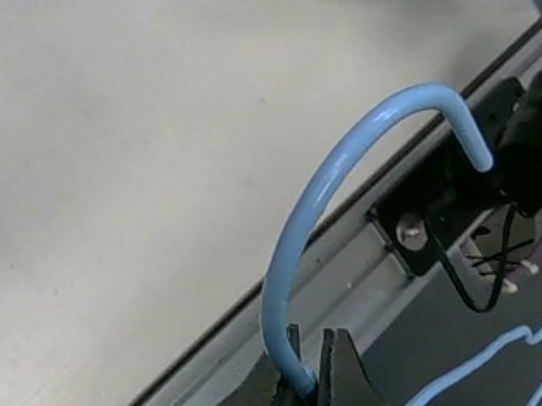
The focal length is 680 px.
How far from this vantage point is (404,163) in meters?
0.533

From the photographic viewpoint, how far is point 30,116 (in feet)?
1.363

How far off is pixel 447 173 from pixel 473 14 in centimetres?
15.1

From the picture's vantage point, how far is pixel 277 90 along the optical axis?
490 mm

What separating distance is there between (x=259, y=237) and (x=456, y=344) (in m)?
0.197

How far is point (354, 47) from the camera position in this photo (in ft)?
1.718

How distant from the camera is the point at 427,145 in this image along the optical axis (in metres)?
0.545

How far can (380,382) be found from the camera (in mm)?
505

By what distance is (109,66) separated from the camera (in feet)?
1.442

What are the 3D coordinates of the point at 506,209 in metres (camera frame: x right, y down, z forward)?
(0.204, 0.006, 0.572)

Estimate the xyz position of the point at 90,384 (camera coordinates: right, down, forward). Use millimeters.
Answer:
(-108, 109, 412)

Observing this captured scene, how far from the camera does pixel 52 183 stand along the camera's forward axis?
0.417m

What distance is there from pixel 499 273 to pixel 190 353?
274 mm

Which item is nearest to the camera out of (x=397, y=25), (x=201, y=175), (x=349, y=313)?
(x=201, y=175)

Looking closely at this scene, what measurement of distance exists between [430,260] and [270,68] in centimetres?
18.9

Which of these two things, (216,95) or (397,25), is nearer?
(216,95)

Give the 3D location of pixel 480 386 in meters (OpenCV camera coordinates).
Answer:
(0.177, 0.154, 0.548)

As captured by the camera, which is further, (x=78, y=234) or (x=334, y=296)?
(x=334, y=296)

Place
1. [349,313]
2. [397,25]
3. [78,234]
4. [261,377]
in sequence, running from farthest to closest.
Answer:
[397,25] > [349,313] > [78,234] > [261,377]

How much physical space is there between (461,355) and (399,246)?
0.114 metres

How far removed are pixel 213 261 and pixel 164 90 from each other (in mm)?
114

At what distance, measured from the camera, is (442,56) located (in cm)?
56.3

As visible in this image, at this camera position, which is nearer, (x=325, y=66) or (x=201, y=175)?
(x=201, y=175)
